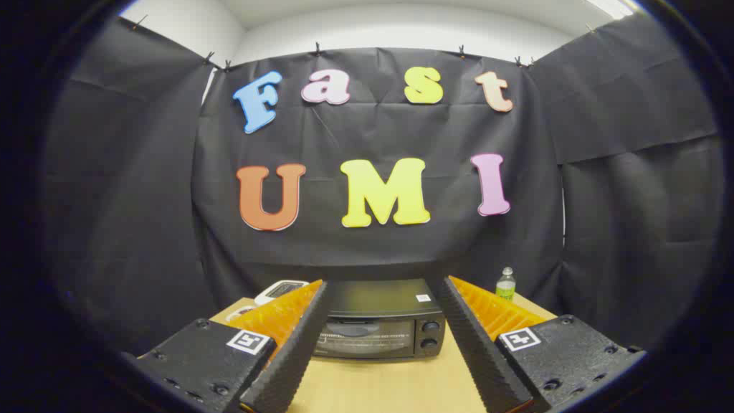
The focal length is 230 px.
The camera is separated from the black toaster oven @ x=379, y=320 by 41 cm.
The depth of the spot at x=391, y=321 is 41 cm.
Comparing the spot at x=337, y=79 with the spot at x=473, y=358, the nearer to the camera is the spot at x=473, y=358.
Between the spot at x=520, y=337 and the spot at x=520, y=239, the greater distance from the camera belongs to the spot at x=520, y=239.
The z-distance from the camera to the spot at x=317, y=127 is 100 cm.
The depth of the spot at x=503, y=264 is 87 cm.
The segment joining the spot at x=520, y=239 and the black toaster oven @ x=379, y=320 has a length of 80 cm.
